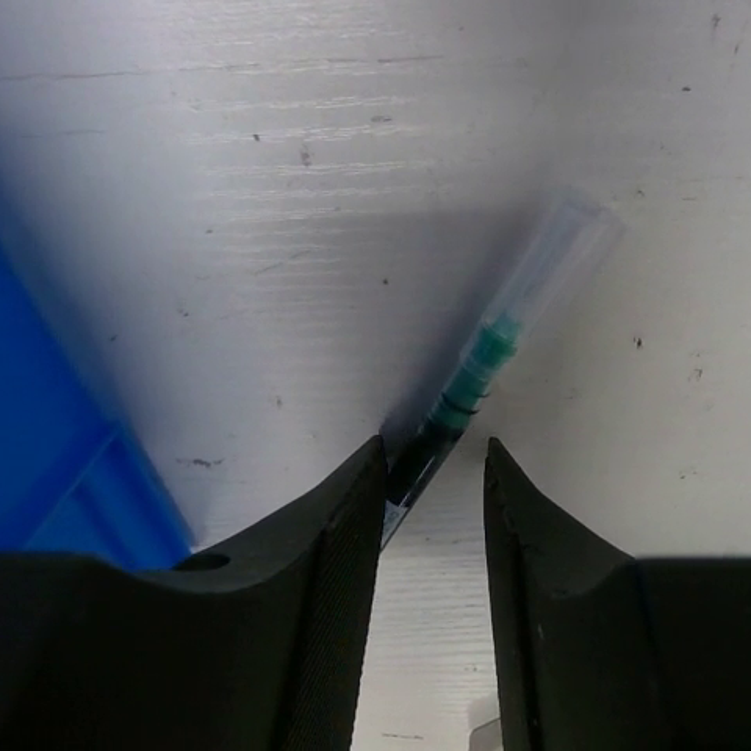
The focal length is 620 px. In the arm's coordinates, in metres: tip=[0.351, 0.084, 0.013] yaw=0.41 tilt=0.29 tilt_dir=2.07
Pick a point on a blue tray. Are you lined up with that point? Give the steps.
Blue tray: pixel (55, 476)
Spot straight below the gripper: (434, 453)
Gap right in the picture ~ -0.075 m
Gap up in the picture ~ 0.012 m (as if seen from straight overhead; perspective puts the point's pixel below the landing spot)
Picture right, in the arm's axes = (cos(yaw), sin(yaw)) = (cos(0.41), sin(0.41)) = (0.917, 0.399)
Picture up, in the arm's axes = (-sin(yaw), cos(yaw)) = (-0.399, 0.917)
Move = gap right * picture right + gap up * picture up = -0.075 * (0.917, 0.399) + 0.012 * (-0.399, 0.917) = (-0.074, -0.019) m
New position = tip + move = (0.351, 0.084) + (-0.074, -0.019) = (0.277, 0.065) m
Distance to move = sqrt((-0.074)**2 + (-0.019)**2) = 0.076 m
Lined up (within 0.02 m)? 0.076 >= 0.02, so no
